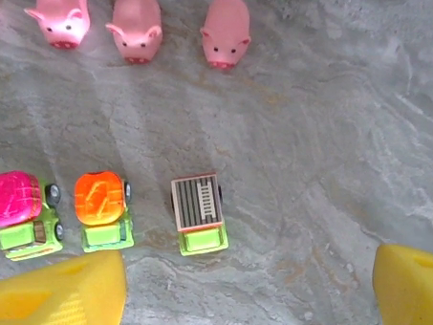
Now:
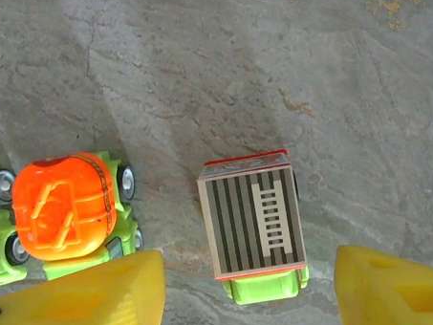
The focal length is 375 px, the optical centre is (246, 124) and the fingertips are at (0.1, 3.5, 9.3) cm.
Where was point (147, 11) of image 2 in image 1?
[144, 99]
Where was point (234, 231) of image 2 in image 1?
[188, 206]
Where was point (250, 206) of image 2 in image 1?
[196, 194]
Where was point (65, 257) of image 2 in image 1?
[100, 223]
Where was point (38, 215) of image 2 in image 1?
[89, 198]
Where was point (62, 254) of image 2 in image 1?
[99, 221]
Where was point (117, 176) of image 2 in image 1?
[124, 187]
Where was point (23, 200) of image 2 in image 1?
[82, 190]
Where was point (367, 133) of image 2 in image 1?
[260, 167]
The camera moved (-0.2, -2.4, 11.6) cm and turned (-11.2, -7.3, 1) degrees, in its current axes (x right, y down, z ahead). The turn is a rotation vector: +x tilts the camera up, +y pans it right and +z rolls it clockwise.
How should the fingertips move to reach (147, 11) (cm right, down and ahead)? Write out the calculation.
Match in image 1: (144, 99)
Lens distortion: small
Without the rotation = (144, 99) rotated by (11.2, 7.3, -1) degrees = (191, 26)
Parallax in x = 191 - 147 = 44 px
Pixels from centre = 191 - 246 = -55 px
Depth = (focal length · move right - pixels from centre · move ahead) / parallax = (375 · (-0.2) - (-55) · 11.6) / 44 = (-75 - (-638)) / 44 = 563 / 44 = 12.8 cm
Right of the camera = (x - centre x) · depth / focal length = (147 - 246) · 12.8 / 375 = -3.4 cm
Down from the camera = (y - centre y) · depth / focal length = (11 - 124) · 12.8 / 375 = -3.9 cm
Offset = (right, down, depth) - fingertips = (-3.4, -3.9, 12.8) - (0.1, 3.5, 9.3) = (-3.5, -7.4, 3.5) cm
Between the fingers? no
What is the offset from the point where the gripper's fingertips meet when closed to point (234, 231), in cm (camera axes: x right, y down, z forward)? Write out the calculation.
Match in image 1: (188, 206)
Lens distortion: small
Without the rotation = (188, 206) rotated by (11.2, 7.3, -1) degrees = (238, 131)
Parallax in y = 131 - 231 = -100 px
Pixels from centre = 131 - 124 = 7 px
Depth = (focal length · move down - pixels from centre · move ahead) / parallax = (375 · (-2.4) - 7 · 11.6) / (-100) = (-900 - 81.2) / (-100) = -981.2 / (-100) = 9.8 cm
Right of the camera = (x - centre x) · depth / focal length = (234 - 246) · 9.8 / 375 = -0.3 cm
Down from the camera = (y - centre y) · depth / focal length = (231 - 124) · 9.8 / 375 = 2.8 cm
Offset = (right, down, depth) - fingertips = (-0.3, 2.8, 9.8) - (0.1, 3.5, 9.3) = (-0.4, -0.7, 0.5) cm
Between the fingers? maybe
